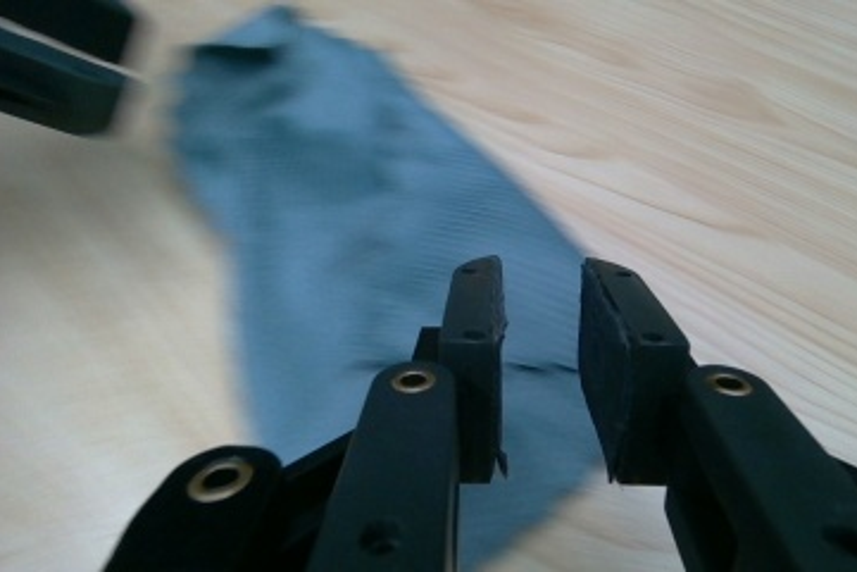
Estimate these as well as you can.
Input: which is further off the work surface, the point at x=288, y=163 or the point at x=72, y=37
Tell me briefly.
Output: It's the point at x=72, y=37.
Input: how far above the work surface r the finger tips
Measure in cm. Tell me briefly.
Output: I'd estimate 5.0cm.
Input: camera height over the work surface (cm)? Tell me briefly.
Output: The camera is at 14.9cm.
